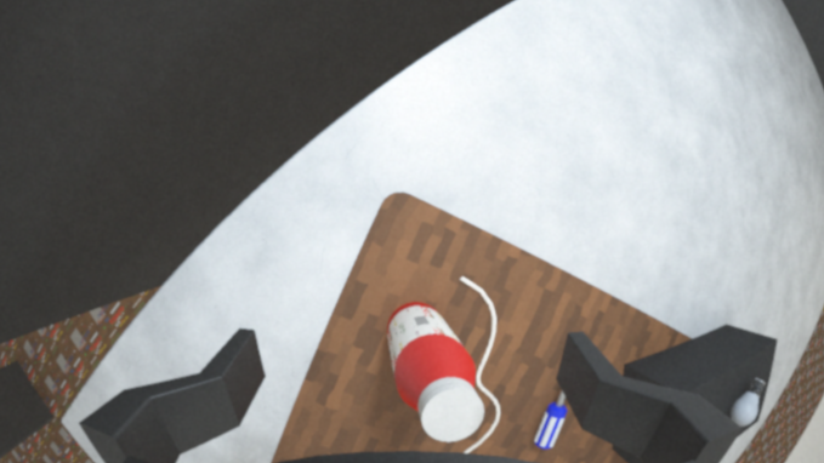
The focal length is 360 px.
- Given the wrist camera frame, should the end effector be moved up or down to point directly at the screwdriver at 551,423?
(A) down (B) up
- A
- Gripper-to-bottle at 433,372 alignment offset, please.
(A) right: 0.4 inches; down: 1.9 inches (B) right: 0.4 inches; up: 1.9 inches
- A
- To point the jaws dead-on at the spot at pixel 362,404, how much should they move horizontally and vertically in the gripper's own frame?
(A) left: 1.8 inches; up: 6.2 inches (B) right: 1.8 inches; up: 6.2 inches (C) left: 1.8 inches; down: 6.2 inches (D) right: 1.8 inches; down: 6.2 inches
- C
